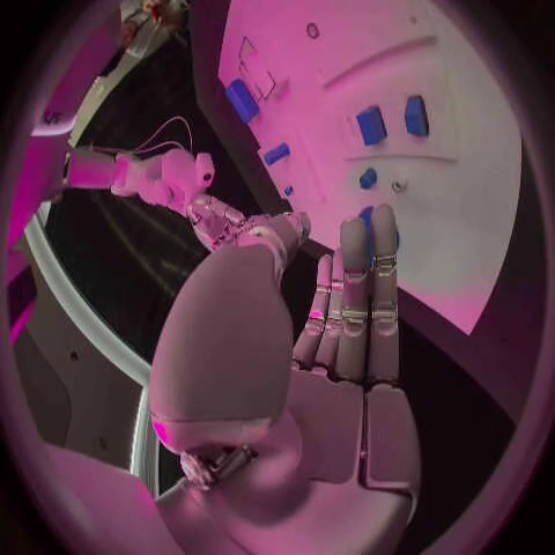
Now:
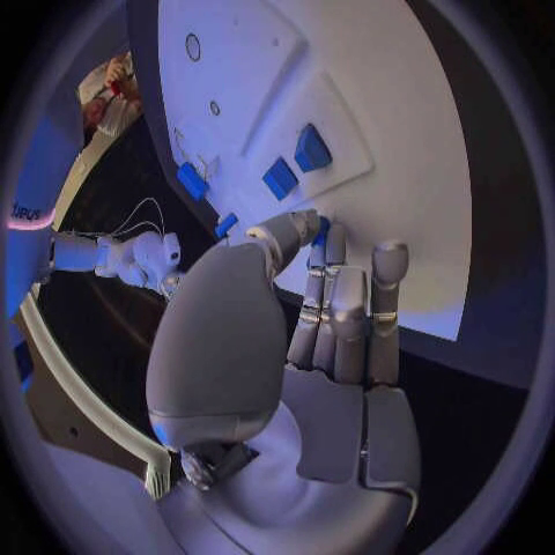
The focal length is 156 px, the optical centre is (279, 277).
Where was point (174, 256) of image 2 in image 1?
[206, 176]
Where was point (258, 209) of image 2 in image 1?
[320, 147]
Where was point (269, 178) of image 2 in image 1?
[364, 119]
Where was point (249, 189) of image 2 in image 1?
[318, 123]
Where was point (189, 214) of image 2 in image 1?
[218, 140]
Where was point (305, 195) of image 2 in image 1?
[386, 152]
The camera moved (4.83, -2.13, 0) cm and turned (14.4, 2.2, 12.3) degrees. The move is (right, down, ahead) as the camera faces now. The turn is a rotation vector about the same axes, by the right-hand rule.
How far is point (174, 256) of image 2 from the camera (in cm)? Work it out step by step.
Same point in image 1: (206, 176)
Lens distortion: too large to triangulate
Depth ≈ 30.9 cm
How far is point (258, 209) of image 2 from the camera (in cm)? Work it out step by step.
Same point in image 1: (320, 147)
Lens distortion: too large to triangulate
Depth ≈ 19.5 cm
